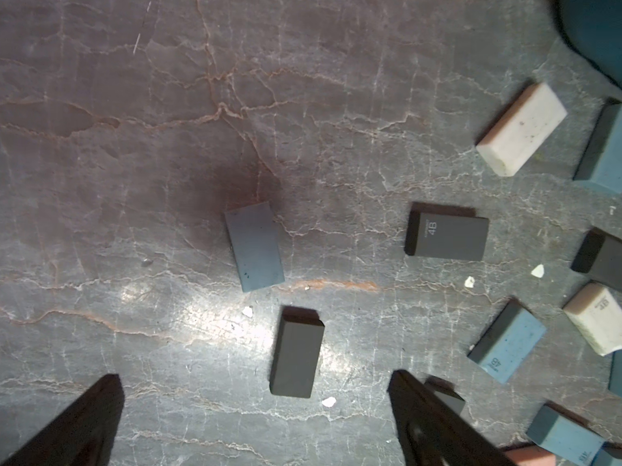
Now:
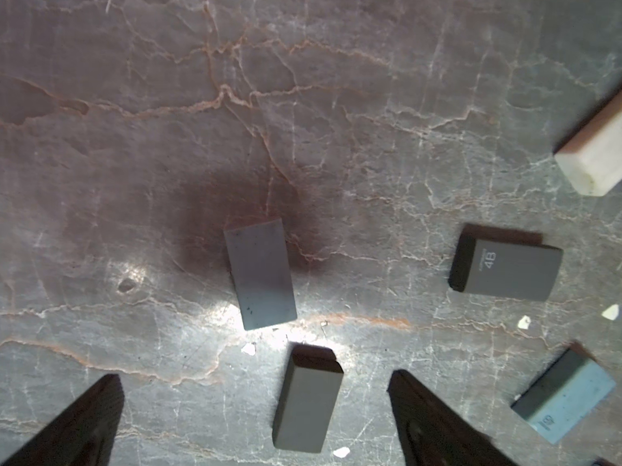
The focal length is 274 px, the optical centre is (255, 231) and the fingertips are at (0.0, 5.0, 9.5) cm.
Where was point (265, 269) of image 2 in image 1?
[258, 241]
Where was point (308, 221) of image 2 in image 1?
[290, 204]
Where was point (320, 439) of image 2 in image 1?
[309, 385]
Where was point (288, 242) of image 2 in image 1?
[275, 221]
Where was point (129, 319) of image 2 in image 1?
[150, 289]
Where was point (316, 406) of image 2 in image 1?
[304, 357]
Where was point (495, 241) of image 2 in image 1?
[436, 214]
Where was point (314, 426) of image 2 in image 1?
[303, 374]
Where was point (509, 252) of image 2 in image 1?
[445, 221]
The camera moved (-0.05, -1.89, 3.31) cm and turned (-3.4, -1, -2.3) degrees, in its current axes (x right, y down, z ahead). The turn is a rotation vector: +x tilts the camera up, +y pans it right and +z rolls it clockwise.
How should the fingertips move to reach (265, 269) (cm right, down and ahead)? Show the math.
Match in image 1: (258, 241)
Lens distortion: small
Without the rotation = (258, 241) rotated by (3.4, 1, 2.3) degrees = (263, 225)
Parallax in y = 225 - 269 = -44 px
Pixels from centre = 225 - 231 = -6 px
Depth = (focal length * move down - pixels from centre * move ahead) / parallax = (274 * (-1.89) - (-6) * 3.31) / (-44) = (-517.86 - (-19.86)) / (-44) = -498 / (-44) = 11.3 cm
Right of the camera = (x - centre x) * depth / focal length = (265 - 255) * 11.3 / 274 = 0.4 cm
Down from the camera = (y - centre y) * depth / focal length = (269 - 231) * 11.3 / 274 = 1.6 cm
Offset = (right, down, depth) - fingertips = (0.4, 1.6, 11.3) - (0.0, 5.0, 9.5) = (0.4, -3.4, 1.8) cm
Between the fingers? no
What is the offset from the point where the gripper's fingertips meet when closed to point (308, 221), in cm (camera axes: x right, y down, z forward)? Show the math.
Match in image 1: (290, 204)
Lens distortion: small
Without the rotation = (290, 204) rotated by (3.4, 1, 2.3) degrees = (297, 189)
Parallax in y = 189 - 221 = -32 px
Pixels from centre = 189 - 231 = -42 px
Depth = (focal length * move down - pixels from centre * move ahead) / parallax = (274 * (-1.89) - (-42) * 3.31) / (-32) = (-517.86 - (-139.02)) / (-32) = -378.84 / (-32) = 11.8 cm
Right of the camera = (x - centre x) * depth / focal length = (308 - 255) * 11.8 / 274 = 2.3 cm
Down from the camera = (y - centre y) * depth / focal length = (221 - 231) * 11.8 / 274 = -0.4 cm
Offset = (right, down, depth) - fingertips = (2.3, -0.4, 11.8) - (0.0, 5.0, 9.5) = (2.3, -5.4, 2.3) cm
Between the fingers? no
